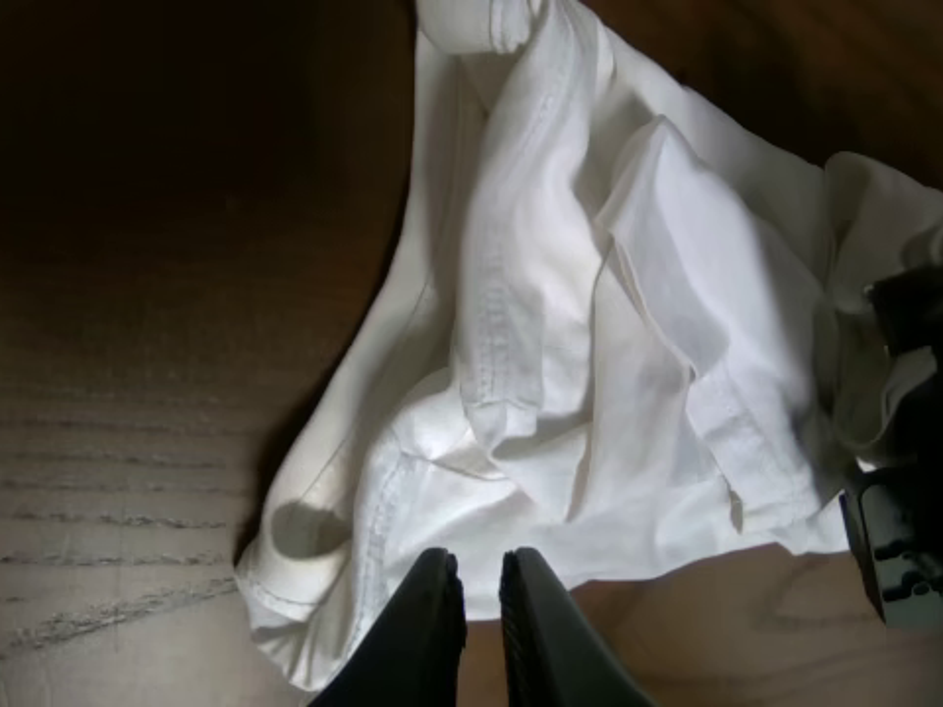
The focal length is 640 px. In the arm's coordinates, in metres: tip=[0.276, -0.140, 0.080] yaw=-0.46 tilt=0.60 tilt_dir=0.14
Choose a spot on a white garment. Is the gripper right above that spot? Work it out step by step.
White garment: pixel (619, 340)
Where the gripper would land: (317, 440)
Offset right in the image ≈ 0.084 m
Offset up in the image ≈ 0.025 m
Image right, in the arm's axes = (cos(yaw), sin(yaw)) = (cos(-0.46), sin(-0.46)) = (0.896, -0.444)
Image up, in the arm's axes = (-sin(yaw), cos(yaw)) = (0.444, 0.896)
Move = offset right × image right + offset up × image up = 0.084 × (0.896, -0.444) + 0.025 × (0.444, 0.896) = (0.086, -0.015) m
New position = tip + move = (0.276, -0.140) + (0.086, -0.015) = (0.362, -0.155) m
Distance to move = √(0.086² + (-0.015)²) = 0.087 m
Lined up (within 0.02 m)? 0.087 ≥ 0.02, so no
